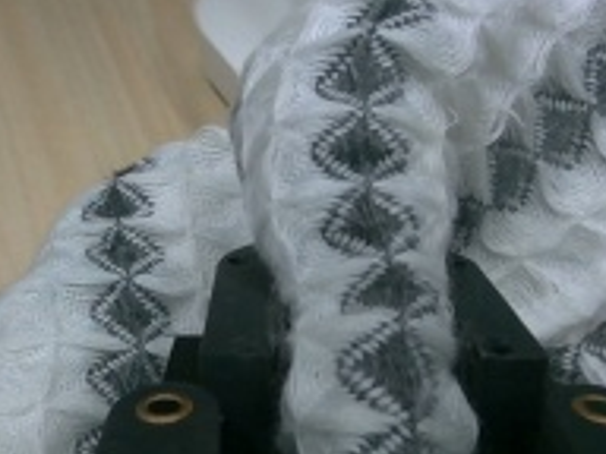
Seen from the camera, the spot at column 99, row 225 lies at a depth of 9 centimeters.
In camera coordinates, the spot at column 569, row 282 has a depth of 9 centimeters.
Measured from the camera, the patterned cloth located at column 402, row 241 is 7 centimeters away.
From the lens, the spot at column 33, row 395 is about 8 centimeters away.
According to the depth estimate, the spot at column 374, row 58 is 7 centimeters from the camera.
